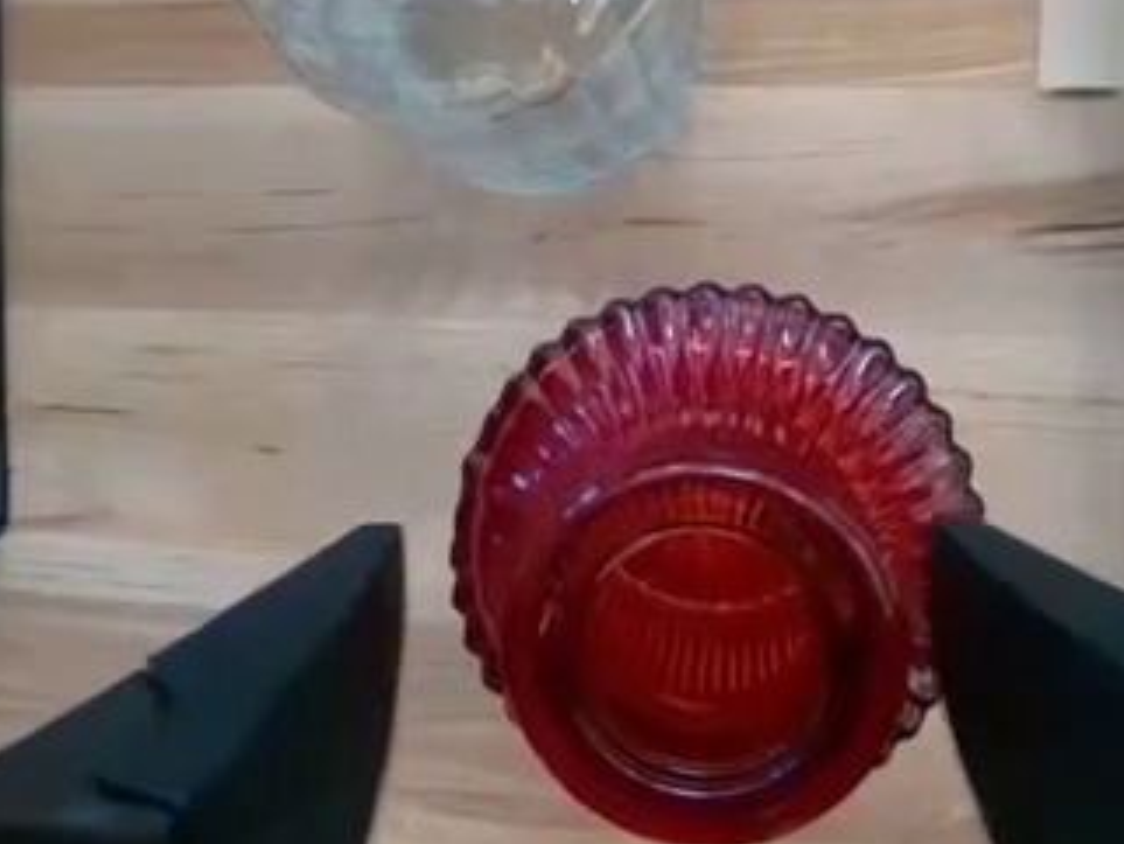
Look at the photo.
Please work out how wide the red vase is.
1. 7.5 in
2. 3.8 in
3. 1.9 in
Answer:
3
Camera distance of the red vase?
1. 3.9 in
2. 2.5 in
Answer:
1
